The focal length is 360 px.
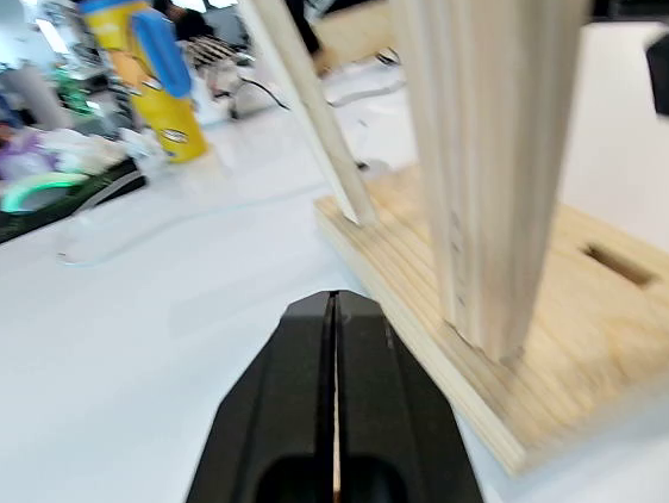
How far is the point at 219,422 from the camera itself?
0.06 m

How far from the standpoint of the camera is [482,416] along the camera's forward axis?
14.3 cm

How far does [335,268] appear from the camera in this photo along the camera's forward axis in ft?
0.89

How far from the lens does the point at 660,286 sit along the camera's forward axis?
0.551 feet

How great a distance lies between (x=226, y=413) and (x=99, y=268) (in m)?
0.36

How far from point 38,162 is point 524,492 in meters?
0.77

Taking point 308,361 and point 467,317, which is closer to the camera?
point 308,361

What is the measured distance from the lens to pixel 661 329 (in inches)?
5.94

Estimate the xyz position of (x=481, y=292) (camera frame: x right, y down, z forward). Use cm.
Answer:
(5.6, 1.6, 13.7)

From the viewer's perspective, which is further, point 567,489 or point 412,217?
point 412,217

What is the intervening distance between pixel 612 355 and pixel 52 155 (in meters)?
0.76

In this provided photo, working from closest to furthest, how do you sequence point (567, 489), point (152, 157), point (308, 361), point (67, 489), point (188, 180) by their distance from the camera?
point (308, 361), point (567, 489), point (67, 489), point (188, 180), point (152, 157)

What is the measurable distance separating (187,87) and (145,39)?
6.8 centimetres

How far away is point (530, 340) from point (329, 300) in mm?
113

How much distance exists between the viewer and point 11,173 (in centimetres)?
61.2

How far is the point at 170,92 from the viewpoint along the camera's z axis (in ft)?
1.71

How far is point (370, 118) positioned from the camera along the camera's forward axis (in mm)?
547

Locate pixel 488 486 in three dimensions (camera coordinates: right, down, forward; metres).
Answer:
(0.061, 0.094, 0.139)

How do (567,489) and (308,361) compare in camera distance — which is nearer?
(308,361)

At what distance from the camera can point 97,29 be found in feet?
1.58

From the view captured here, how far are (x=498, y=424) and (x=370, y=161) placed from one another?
329mm

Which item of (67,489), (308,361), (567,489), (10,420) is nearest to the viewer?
(308,361)

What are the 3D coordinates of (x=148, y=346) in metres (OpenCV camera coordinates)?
(-0.128, 0.065, 0.243)
